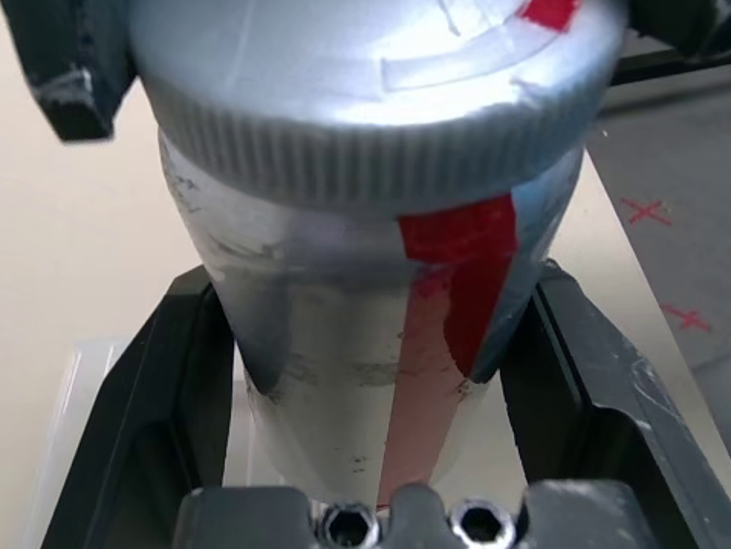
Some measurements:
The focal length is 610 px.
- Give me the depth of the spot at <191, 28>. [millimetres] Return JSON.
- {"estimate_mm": 65}
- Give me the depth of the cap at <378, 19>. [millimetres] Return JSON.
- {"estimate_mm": 65}
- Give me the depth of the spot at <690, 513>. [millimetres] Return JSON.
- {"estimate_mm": 77}
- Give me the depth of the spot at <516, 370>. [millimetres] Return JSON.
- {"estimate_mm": 115}
